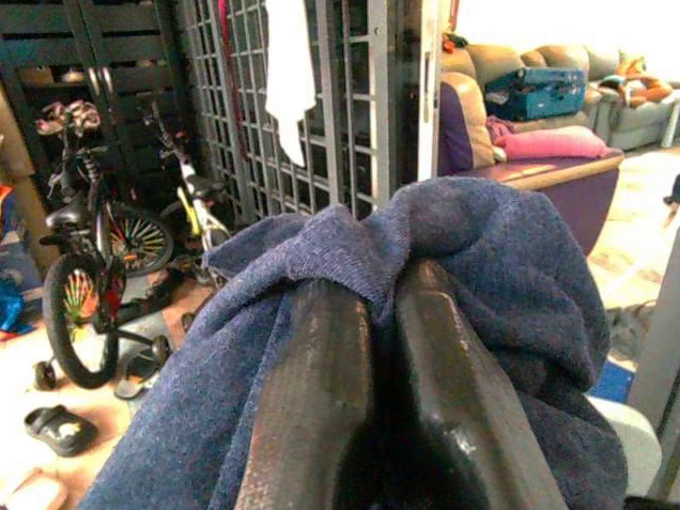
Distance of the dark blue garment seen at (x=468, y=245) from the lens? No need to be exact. Approx. 10 centimetres
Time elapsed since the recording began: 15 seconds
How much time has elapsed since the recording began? 15 seconds
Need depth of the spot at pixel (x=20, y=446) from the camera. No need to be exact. Approx. 107 centimetres
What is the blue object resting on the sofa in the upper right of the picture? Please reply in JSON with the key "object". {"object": "suitcase"}
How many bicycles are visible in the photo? There are two bicycles.
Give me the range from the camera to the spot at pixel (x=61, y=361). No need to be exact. Approx. 109 centimetres
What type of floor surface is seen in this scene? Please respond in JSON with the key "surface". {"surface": "tiled floor"}
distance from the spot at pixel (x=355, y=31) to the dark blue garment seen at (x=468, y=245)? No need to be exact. Approx. 99 centimetres
